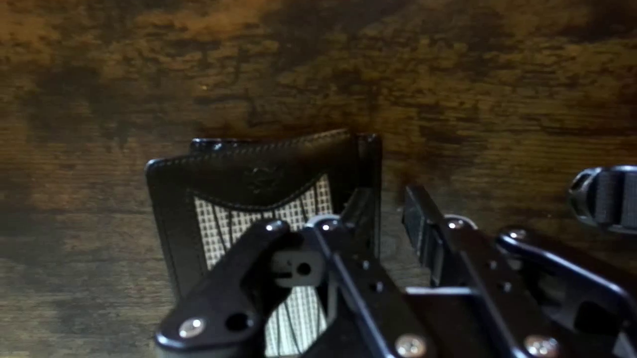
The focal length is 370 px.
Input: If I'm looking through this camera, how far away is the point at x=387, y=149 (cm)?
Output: The depth is 17cm.
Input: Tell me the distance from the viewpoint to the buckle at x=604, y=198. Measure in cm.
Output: About 14cm.
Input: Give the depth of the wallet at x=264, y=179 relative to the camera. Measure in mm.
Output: It's 152mm away.
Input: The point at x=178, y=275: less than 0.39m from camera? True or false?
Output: True
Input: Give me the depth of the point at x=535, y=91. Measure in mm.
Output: I'd estimate 164mm.
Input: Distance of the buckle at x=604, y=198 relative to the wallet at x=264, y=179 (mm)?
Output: Roughly 134mm.
